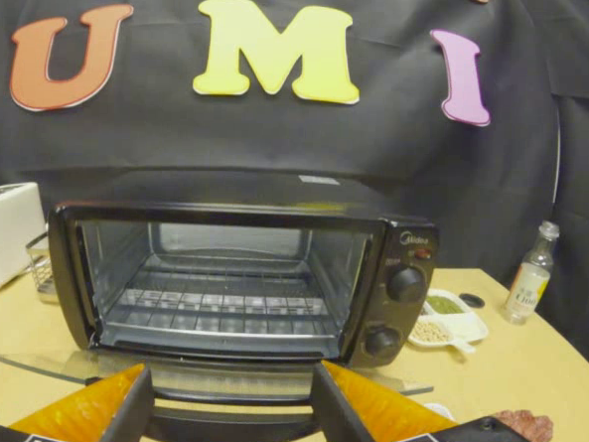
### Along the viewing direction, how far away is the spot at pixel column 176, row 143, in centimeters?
58.4 centimeters from the camera.

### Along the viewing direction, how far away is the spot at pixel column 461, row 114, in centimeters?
66.2 centimeters from the camera.

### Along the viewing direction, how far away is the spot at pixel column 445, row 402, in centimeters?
27.3 centimeters from the camera.

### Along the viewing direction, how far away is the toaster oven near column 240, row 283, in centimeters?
41.9 centimeters from the camera.

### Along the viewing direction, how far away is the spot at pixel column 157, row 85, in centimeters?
54.9 centimeters from the camera.

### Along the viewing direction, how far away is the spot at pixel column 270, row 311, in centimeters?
35.6 centimeters from the camera.

